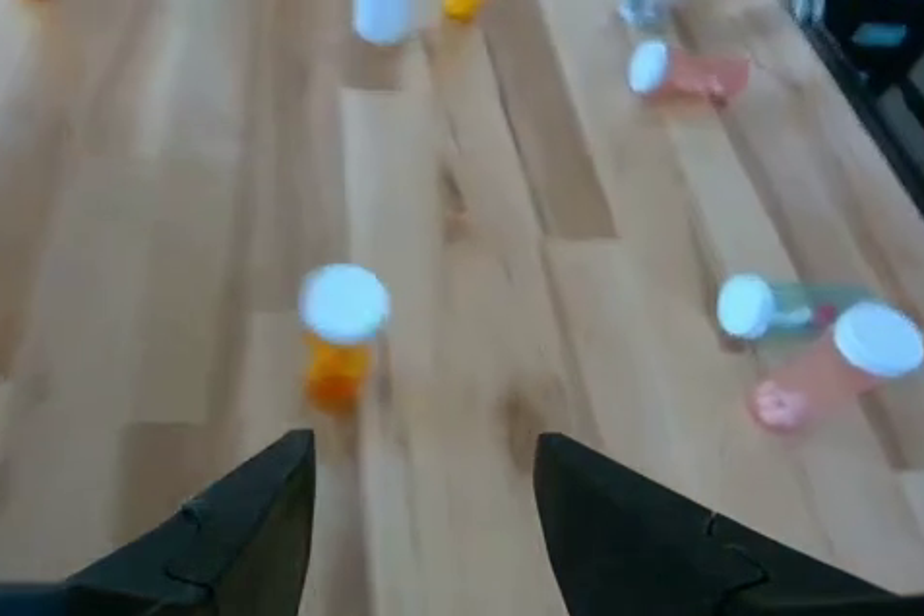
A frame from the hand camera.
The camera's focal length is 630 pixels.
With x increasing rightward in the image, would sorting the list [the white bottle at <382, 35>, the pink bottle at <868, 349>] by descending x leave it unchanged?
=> no
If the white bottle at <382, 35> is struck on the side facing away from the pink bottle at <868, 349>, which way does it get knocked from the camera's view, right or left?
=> right
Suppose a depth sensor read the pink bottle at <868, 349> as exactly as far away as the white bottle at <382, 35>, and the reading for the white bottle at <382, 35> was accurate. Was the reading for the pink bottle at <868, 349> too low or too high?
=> too high
